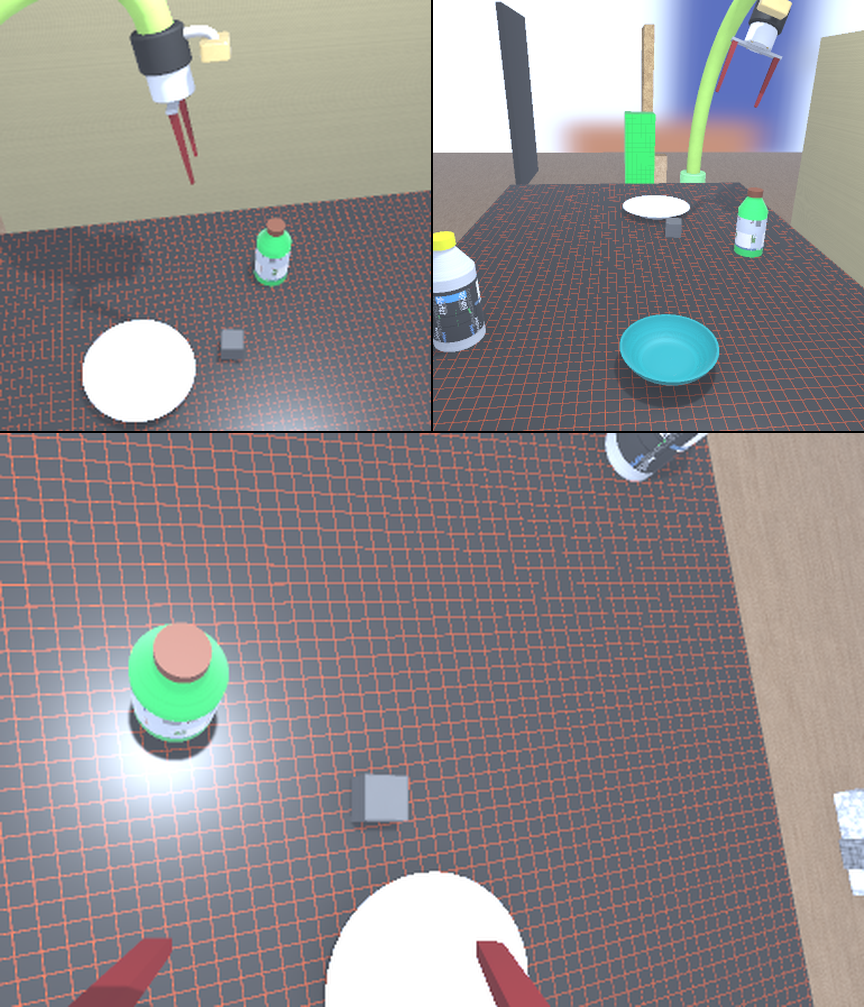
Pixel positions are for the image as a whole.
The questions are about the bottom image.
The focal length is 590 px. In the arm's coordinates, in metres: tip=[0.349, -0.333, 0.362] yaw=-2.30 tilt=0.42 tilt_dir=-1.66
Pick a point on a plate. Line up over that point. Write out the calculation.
Plate: at (420, 989)
Spot straight below the gripper: (216, 878)
Gap right in the picture ≈ 0.164 m
Gap up in the picture ≈ -0.091 m
Picture right, in the arm's axes = (cos(yaw), sin(yaw)) = (cos(-2.30), sin(-2.30)) = (-0.666, -0.746)
Picture up, in the arm's axes = (-sin(yaw), cos(yaw)) = (0.746, -0.666)
Move = gap right × picture right + gap up × picture up = 0.164 × (-0.666, -0.746) + (-0.091) × (0.746, -0.666) = (-0.177, -0.062) m
Goal = tip + move = (0.349, -0.333) + (-0.177, -0.062) = (0.172, -0.395) m
Length of the move = √((-0.177)² + (-0.062)²) = 0.188 m
Lined up to begin with (within 0.02 m)? 0.188 ≥ 0.02, so no
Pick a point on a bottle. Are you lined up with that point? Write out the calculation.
Bottle: at (176, 681)
Spot straight below the gripper: (216, 878)
Gap right in the picture ≈ -0.037 m
Gap up in the picture ≈ 0.113 m
Picture right, in the arm's axes = (cos(yaw), sin(yaw)) = (cos(-2.30), sin(-2.30)) = (-0.666, -0.746)
Picture up, in the arm's axes = (-sin(yaw), cos(yaw)) = (0.746, -0.666)
Move = gap right × picture right + gap up × picture up = -0.037 × (-0.666, -0.746) + 0.113 × (0.746, -0.666) = (0.109, -0.048) m
Goal = tip + move = (0.349, -0.333) + (0.109, -0.048) = (0.458, -0.381) m
Length of the move = √(0.109² + (-0.048)²) = 0.119 m
Lined up (within 0.02 m)? 0.119 ≥ 0.02, so no
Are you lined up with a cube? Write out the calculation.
Cube: at (381, 798)
Spot straight below the gripper: (216, 878)
Gap right in the picture ≈ 0.117 m
Gap up in the picture ≈ 0.060 m
Picture right, in the arm's axes = (cos(yaw), sin(yaw)) = (cos(-2.30), sin(-2.30)) = (-0.666, -0.746)
Picture up, in the arm's axes = (-sin(yaw), cos(yaw)) = (0.746, -0.666)
Move = gap right × picture right + gap up × picture up = 0.117 × (-0.666, -0.746) + 0.060 × (0.746, -0.666) = (-0.033, -0.127) m
Goal = tip + move = (0.349, -0.333) + (-0.033, -0.127) = (0.316, -0.460) m
Length of the move = √((-0.033)² + (-0.127)²) = 0.131 m
Lined up (within 0.02 m)? 0.131 ≥ 0.02, so no
